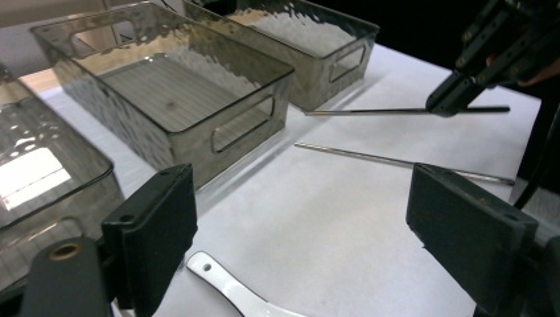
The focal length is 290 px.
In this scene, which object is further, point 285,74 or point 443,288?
point 285,74

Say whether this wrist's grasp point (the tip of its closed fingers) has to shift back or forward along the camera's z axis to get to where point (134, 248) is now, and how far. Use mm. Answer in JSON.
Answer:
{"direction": "back", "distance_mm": 51}

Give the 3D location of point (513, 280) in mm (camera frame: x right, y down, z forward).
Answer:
(52, 27, 64)

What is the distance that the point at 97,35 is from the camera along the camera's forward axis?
368 millimetres

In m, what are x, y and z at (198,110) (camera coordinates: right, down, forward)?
(-0.101, -0.060, 0.355)

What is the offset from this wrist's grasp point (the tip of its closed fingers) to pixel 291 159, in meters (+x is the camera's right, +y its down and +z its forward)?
(0.003, -0.007, 0.198)

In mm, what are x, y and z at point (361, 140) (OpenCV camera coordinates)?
(97, -22, 344)

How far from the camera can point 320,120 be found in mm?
364

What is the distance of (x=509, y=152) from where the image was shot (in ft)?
1.151

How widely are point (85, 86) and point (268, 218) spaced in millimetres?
233

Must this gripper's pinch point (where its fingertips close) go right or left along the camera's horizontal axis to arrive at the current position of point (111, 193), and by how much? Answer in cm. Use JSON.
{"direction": "left", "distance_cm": 12.3}

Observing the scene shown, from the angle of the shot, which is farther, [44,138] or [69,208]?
[44,138]

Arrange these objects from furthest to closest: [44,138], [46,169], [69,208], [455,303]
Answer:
1. [44,138]
2. [46,169]
3. [455,303]
4. [69,208]

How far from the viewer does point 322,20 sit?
45.6 cm

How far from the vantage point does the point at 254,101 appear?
0.266 m

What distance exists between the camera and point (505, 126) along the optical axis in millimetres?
392

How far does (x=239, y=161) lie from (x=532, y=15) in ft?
0.882

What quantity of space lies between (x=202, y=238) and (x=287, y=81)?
17.2cm

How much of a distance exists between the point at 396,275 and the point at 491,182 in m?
0.173

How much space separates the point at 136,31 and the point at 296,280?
0.396 meters

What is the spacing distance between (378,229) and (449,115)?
125 millimetres

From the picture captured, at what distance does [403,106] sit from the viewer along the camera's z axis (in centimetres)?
40.4

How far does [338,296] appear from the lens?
214 millimetres

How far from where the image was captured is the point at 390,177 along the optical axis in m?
0.305

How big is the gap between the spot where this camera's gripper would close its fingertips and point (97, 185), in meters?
0.141

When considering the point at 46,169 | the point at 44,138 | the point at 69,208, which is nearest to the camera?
the point at 69,208

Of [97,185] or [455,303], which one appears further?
[455,303]
